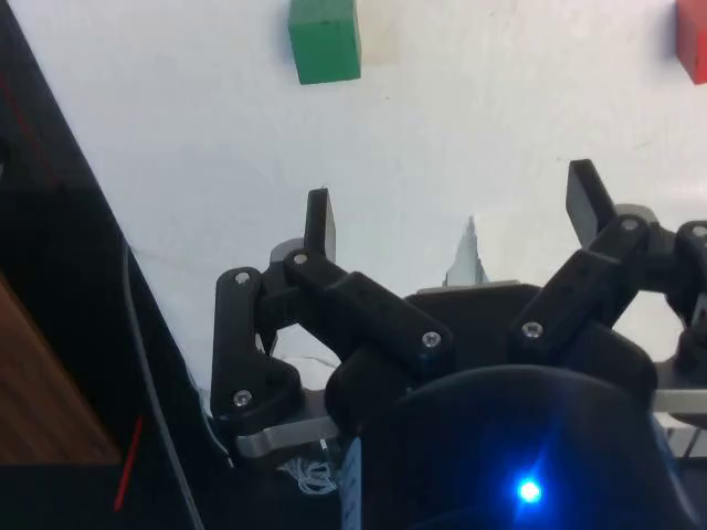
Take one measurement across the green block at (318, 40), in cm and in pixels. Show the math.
Real size ≈ 5.1 cm
Opposite edges: (291, 43), (359, 37)
Size in pixels = √((359 - 291)² + (43 - 37)²) = 68 px
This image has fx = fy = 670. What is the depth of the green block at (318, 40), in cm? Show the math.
Depth = focal length · real size / size in pixels = 670 · 5.1 / 68 = 50.2 cm
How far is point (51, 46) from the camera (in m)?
0.57
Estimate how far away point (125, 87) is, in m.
0.59
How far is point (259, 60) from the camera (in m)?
0.57
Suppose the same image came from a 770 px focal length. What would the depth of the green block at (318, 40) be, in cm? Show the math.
Depth = focal length · real size / size in pixels = 770 · 5.1 / 68 = 57.7 cm
